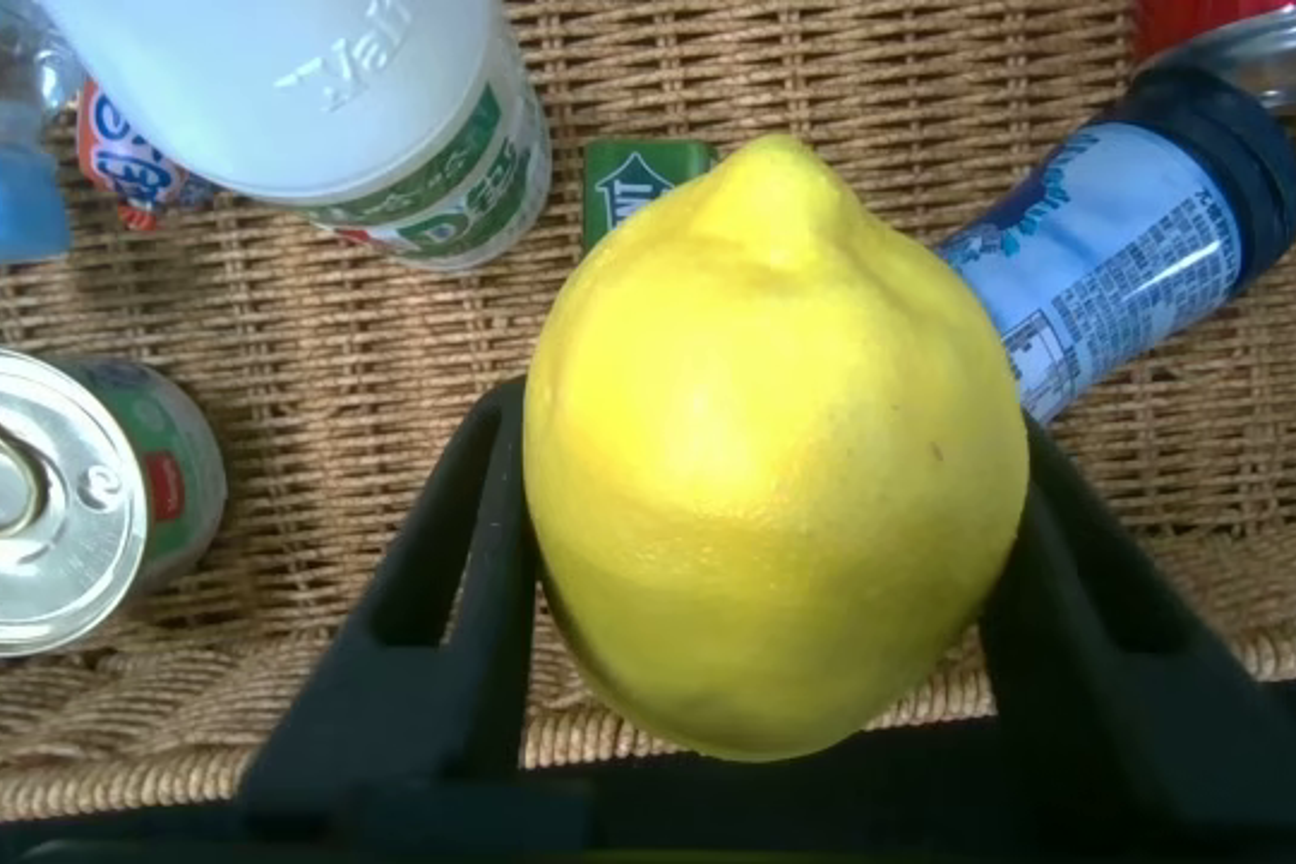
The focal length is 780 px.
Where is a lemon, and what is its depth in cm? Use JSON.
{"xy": [776, 459], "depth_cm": 8.0}
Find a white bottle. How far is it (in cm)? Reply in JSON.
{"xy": [349, 106], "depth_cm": 9.4}
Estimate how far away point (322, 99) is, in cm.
9.2
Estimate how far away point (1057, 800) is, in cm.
8.9
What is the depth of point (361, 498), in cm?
20.2
